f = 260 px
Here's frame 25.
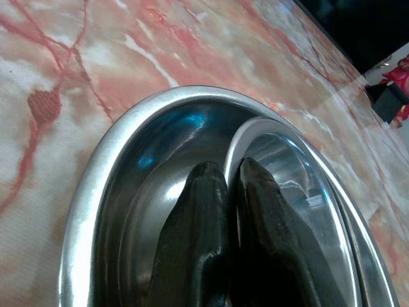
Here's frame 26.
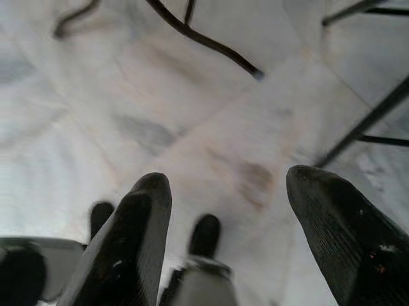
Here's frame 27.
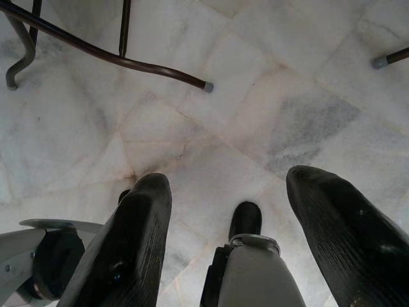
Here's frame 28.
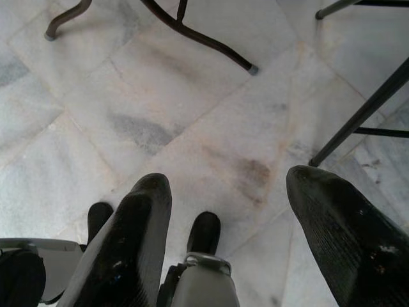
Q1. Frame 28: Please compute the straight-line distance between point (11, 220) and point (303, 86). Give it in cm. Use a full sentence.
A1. Point (11, 220) and point (303, 86) are 86.6 cm apart.

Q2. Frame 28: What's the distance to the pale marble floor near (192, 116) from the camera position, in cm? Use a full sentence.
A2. The distance from the camera to the pale marble floor near (192, 116) comes out to 70.3 cm.

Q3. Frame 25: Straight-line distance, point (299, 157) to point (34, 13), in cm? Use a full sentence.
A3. The real-world distance between point (299, 157) and point (34, 13) is approximately 18.3 cm.

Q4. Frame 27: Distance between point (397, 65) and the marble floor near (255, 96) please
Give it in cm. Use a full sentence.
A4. Going straight from point (397, 65) to the marble floor near (255, 96) covers 35.4 cm.

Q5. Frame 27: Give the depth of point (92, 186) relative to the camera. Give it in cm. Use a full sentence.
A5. The camera sees point (92, 186) at a depth of 72.6 cm.

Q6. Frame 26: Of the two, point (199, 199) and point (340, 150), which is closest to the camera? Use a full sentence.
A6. Of point (340, 150) and point (199, 199), the one nearer the lens is point (340, 150).

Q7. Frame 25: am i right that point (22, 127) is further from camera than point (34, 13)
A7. nope

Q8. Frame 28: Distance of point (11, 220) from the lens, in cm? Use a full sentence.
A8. The distance from the camera to point (11, 220) comes out to 69.0 cm.

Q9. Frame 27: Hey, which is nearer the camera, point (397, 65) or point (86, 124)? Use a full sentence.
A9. Point (397, 65) and point (86, 124) differ in depth, and the closer of them is point (397, 65).

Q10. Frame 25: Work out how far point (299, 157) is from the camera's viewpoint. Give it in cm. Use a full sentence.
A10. The camera is separated from point (299, 157) by 16.2 cm.

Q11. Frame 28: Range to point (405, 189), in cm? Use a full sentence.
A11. Point (405, 189) is at a depth of 64.1 cm.

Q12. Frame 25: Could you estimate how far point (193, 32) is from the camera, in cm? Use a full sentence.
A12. The camera depth at point (193, 32) is 25.8 cm.

